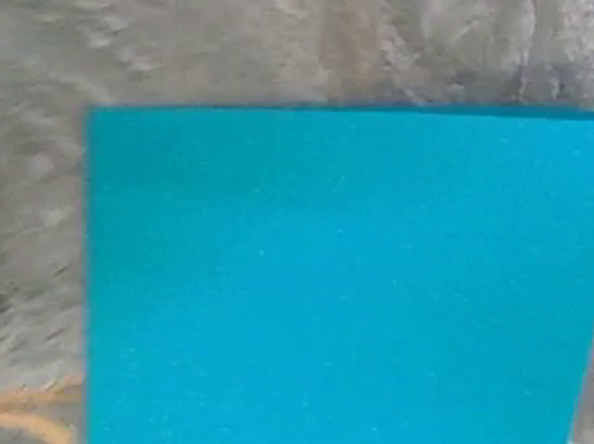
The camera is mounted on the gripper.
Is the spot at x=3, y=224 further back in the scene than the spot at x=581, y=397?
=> no
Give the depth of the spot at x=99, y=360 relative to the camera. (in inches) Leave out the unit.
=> 4.9
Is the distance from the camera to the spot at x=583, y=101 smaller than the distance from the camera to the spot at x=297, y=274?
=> no
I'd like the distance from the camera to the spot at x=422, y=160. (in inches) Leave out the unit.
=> 5.4
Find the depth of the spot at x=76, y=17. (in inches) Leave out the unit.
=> 4.3
